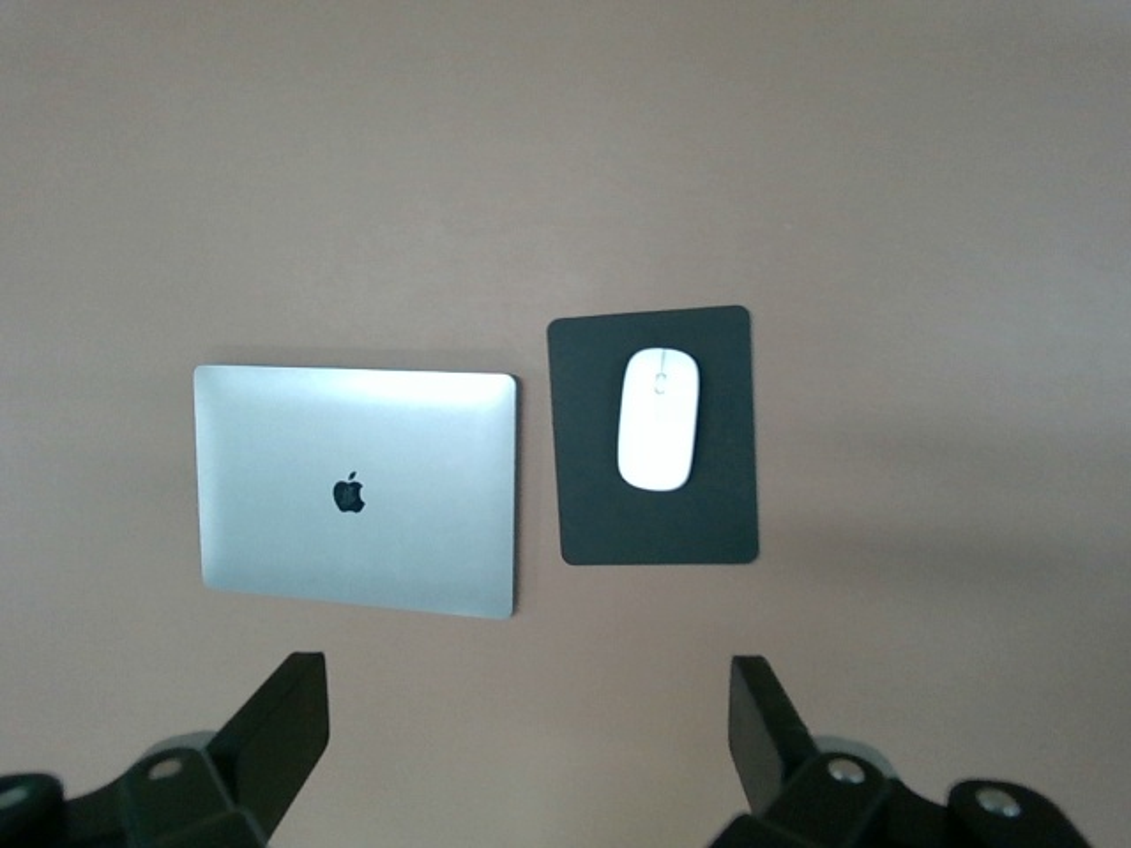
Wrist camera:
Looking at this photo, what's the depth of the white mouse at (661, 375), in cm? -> Approx. 53.1 cm.
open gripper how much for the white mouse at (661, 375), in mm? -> Approx. 59 mm.
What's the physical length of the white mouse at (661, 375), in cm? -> Approx. 11.5 cm.
